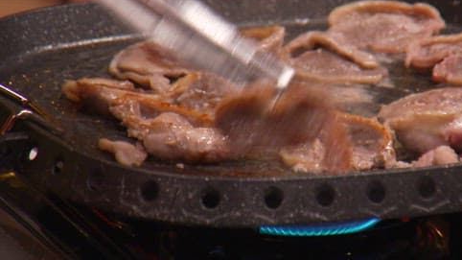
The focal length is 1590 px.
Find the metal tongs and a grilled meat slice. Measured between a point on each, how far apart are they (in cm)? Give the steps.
Metal tongs: at (162, 11), depth ≈ 84.5 cm
Grilled meat slice: at (285, 124), depth ≈ 83.7 cm
Difference across the image ≈ 8.8 cm
Depth difference = 84.5 − 83.7 = 0.8 cm
Distance = √(difference across the image² + depth difference²) = √(8.8² + 0.8²) = 8.8 cm
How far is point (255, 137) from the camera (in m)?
0.853
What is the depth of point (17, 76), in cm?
100.6
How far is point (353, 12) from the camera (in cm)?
109.9
